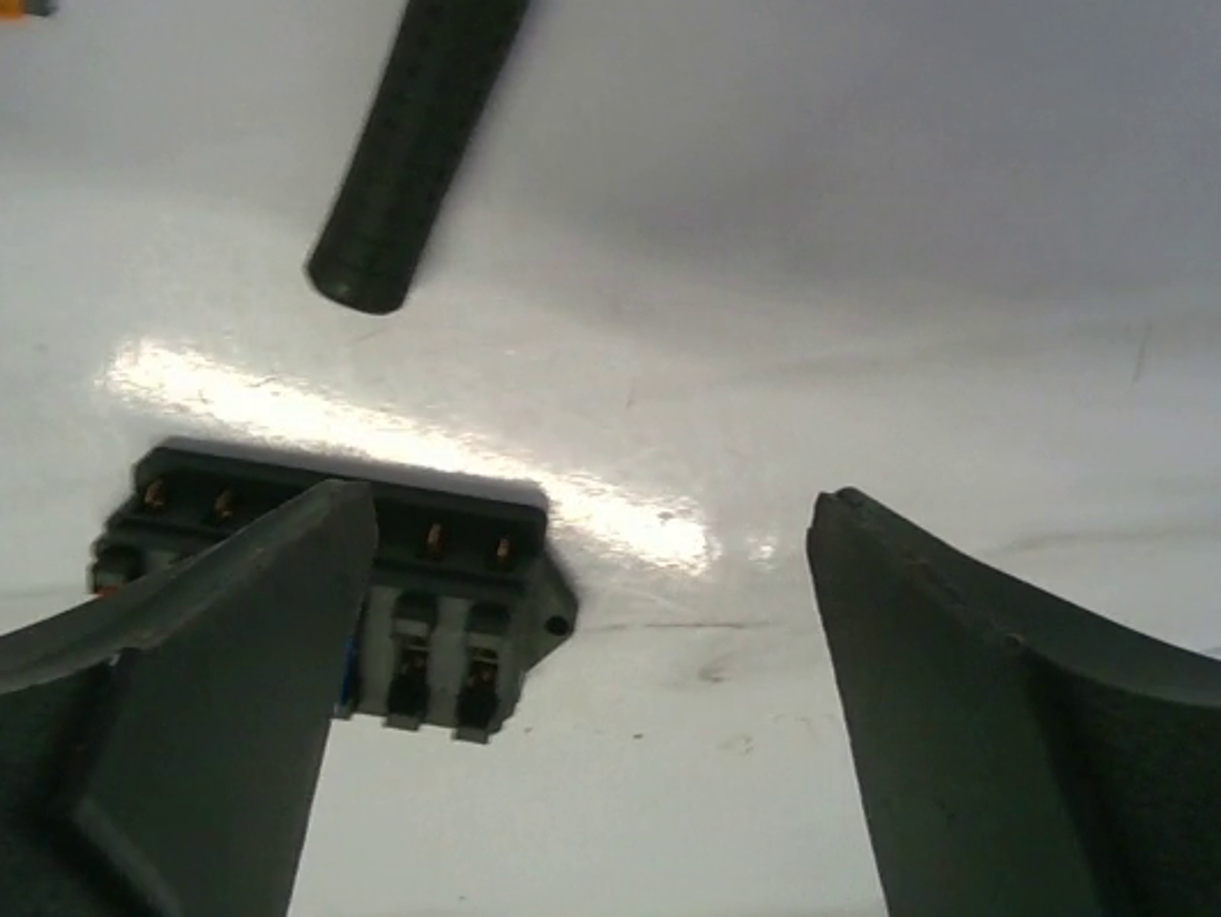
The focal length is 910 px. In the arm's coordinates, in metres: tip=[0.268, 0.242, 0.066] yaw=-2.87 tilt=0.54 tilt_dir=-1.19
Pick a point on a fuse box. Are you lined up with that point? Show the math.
Fuse box: at (441, 609)
Where the gripper would land: (598, 396)
Gap right in the picture ~ -0.032 m
Gap up in the picture ~ -0.039 m
Picture right, in the arm's axes = (cos(yaw), sin(yaw)) = (cos(-2.87), sin(-2.87)) = (-0.963, -0.268)
Picture up, in the arm's axes = (-sin(yaw), cos(yaw)) = (0.268, -0.963)
Move = gap right * picture right + gap up * picture up = -0.032 * (-0.963, -0.268) + (-0.039) * (0.268, -0.963) = (0.020, 0.046) m
New position = tip + move = (0.268, 0.242) + (0.020, 0.046) = (0.288, 0.288) m
Length of the move = sqrt(0.020**2 + 0.046**2) = 0.050 m
Lined up (within 0.02 m)? 0.050 >= 0.02, so no
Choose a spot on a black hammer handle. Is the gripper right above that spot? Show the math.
Black hammer handle: at (452, 56)
Where the gripper would land: (598, 396)
Gap right in the picture ~ -0.025 m
Gap up in the picture ~ 0.070 m
Picture right, in the arm's axes = (cos(yaw), sin(yaw)) = (cos(-2.87), sin(-2.87)) = (-0.963, -0.268)
Picture up, in the arm's axes = (-sin(yaw), cos(yaw)) = (0.268, -0.963)
Move = gap right * picture right + gap up * picture up = -0.025 * (-0.963, -0.268) + 0.070 * (0.268, -0.963) = (0.043, -0.061) m
New position = tip + move = (0.268, 0.242) + (0.043, -0.061) = (0.311, 0.181) m
Length of the move = sqrt(0.043**2 + (-0.061)**2) = 0.075 m
Lined up (within 0.02 m)? 0.075 >= 0.02, so no
